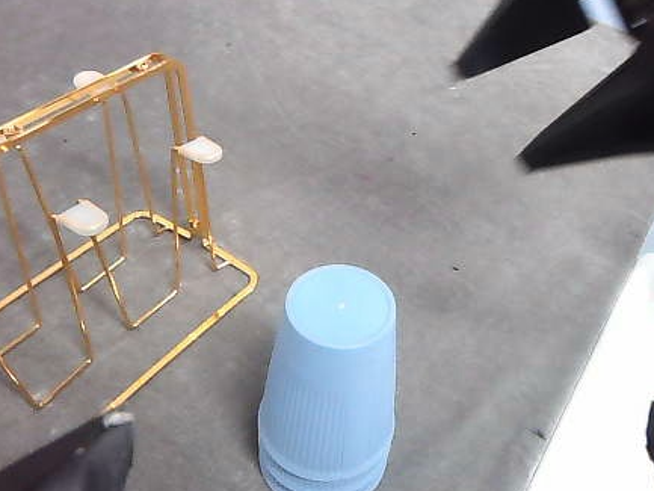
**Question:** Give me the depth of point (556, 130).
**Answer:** 278 mm

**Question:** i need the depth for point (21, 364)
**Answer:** 493 mm

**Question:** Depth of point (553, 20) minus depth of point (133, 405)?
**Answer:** -155 mm

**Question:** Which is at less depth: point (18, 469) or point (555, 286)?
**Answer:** Point (18, 469)

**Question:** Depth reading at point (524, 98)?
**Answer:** 764 mm

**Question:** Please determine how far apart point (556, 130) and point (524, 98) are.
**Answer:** 517 mm

